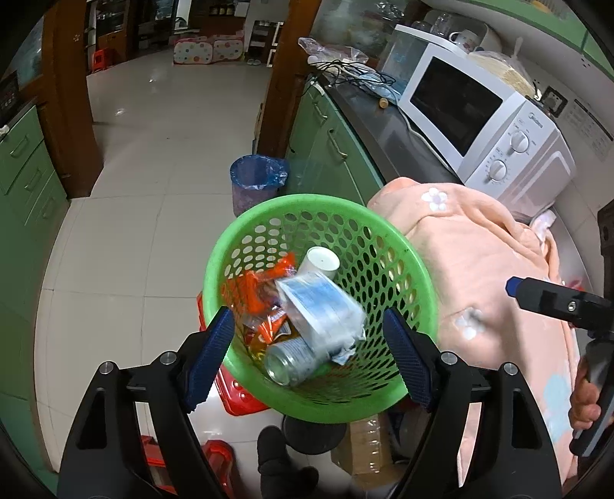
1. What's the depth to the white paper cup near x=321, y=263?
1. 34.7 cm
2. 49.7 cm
1
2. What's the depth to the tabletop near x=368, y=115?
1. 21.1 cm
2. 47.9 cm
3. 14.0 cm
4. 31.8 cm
2
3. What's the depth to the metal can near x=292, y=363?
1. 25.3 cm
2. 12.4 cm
1
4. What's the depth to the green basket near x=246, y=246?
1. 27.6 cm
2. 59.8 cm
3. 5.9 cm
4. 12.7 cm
1
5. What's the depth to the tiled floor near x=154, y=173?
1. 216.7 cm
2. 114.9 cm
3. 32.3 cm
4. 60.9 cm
2
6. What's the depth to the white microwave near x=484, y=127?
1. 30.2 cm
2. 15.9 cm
1
